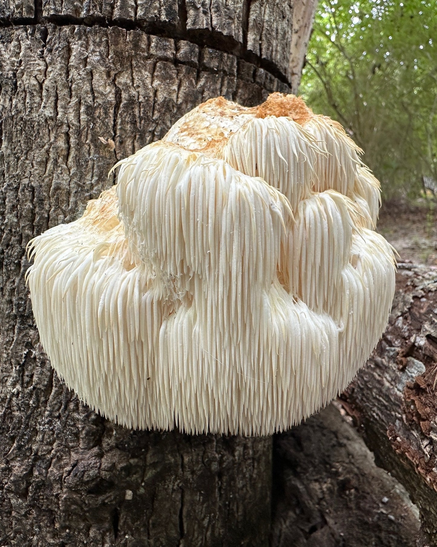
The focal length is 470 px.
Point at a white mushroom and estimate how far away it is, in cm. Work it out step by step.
Position in the image: (219, 274)
Edge pixels: (60, 375), (372, 178)
Size in pixels = √((372 − 60)² + (375 − 178)²) = 369 px
Real size ≈ 24.0 cm
Depth = focal length × real size ÷ size in pixels = 470 × 24.0 ÷ 369 = 30.6 cm
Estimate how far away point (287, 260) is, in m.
0.311
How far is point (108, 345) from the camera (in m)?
0.312
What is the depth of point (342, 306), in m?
0.317
